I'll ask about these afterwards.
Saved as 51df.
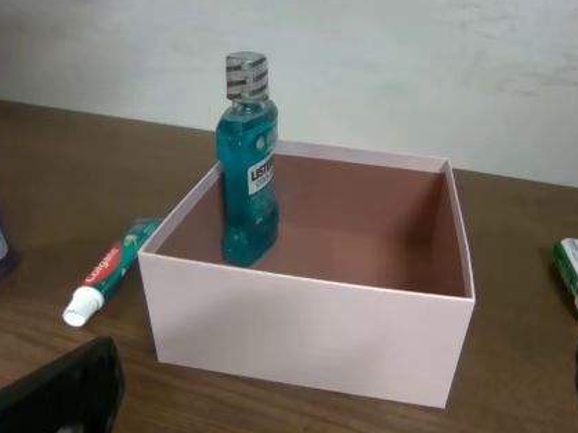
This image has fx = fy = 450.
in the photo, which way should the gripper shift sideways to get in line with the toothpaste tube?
left
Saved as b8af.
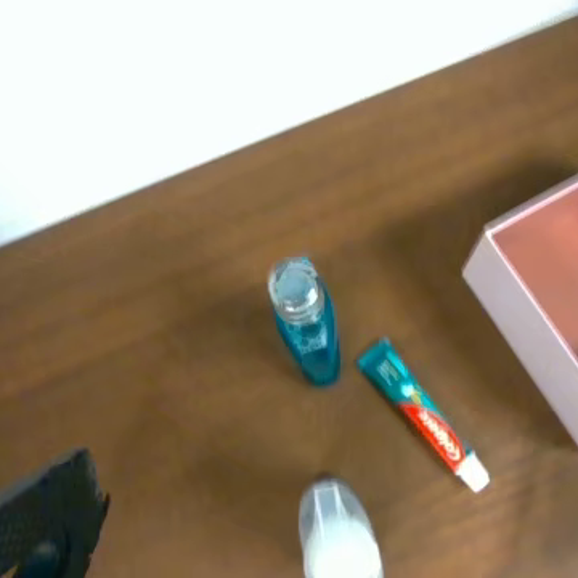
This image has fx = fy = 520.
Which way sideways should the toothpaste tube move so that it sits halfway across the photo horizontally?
left
